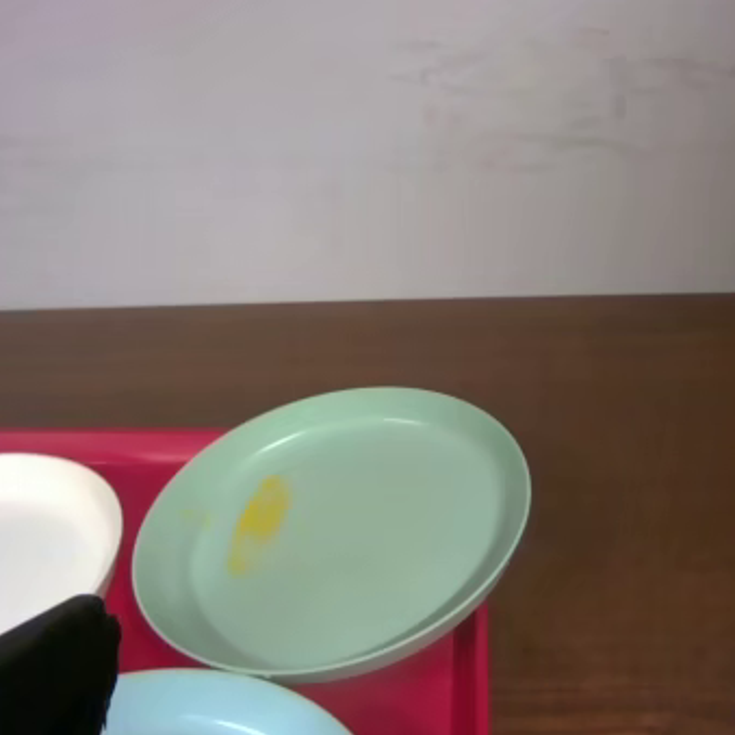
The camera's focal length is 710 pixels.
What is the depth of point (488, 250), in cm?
61.5
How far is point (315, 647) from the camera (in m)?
0.291
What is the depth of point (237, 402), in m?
0.479
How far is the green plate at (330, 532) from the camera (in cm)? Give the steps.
True size ≈ 18.4 cm
Opposite edges: (140, 600), (529, 470)
Size in pixels = √((529 - 140)² + (600 - 470)²) = 410 px
Depth = focal length · true size / size in pixels = 710 · 18.4 / 410 = 31.9 cm
